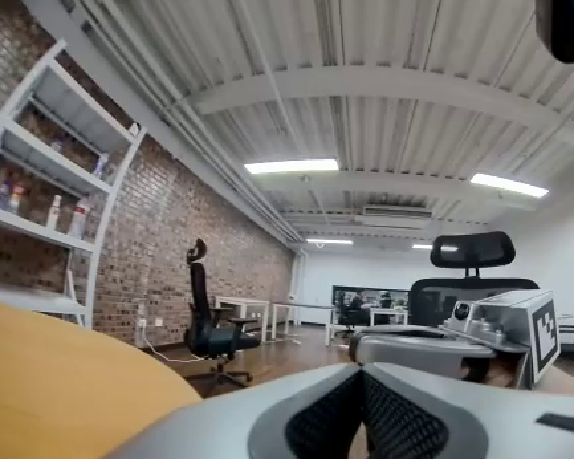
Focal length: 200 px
Point (281, 292) lies at roughly 17.2 ft from the camera.
As the crow flies, point (210, 230) to point (355, 174) is 7.9 ft.
From the viewpoint of this photo, point (389, 275) is 14.0 ft away.
Point (281, 292) and point (302, 354) sit about 8.6 ft from each other.
Point (228, 304) lies at a distance from point (408, 281) of about 12.9 ft.
In terms of distance to the camera, between point (355, 174) and point (408, 281) the larger belongs to point (408, 281).
From the viewpoint of this photo, point (228, 304) is 10.4 ft away.
